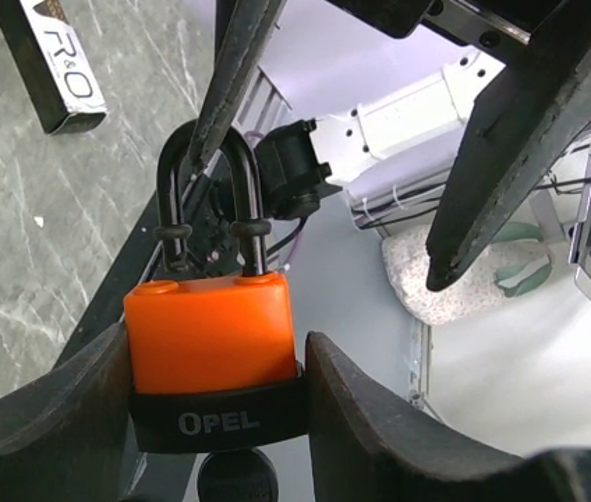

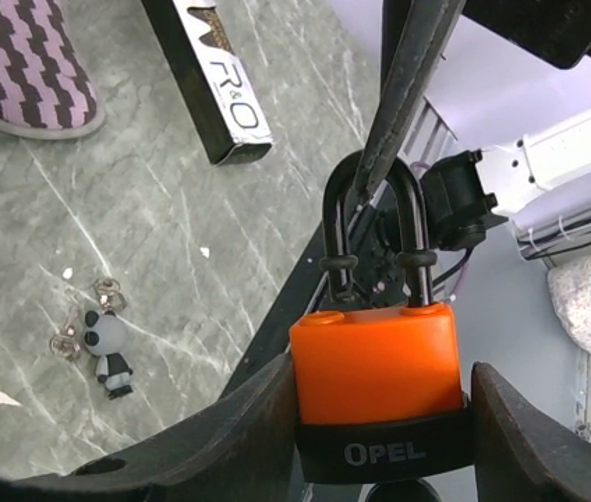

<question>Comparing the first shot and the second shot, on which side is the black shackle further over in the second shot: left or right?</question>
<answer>right</answer>
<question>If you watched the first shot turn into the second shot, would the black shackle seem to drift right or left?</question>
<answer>right</answer>
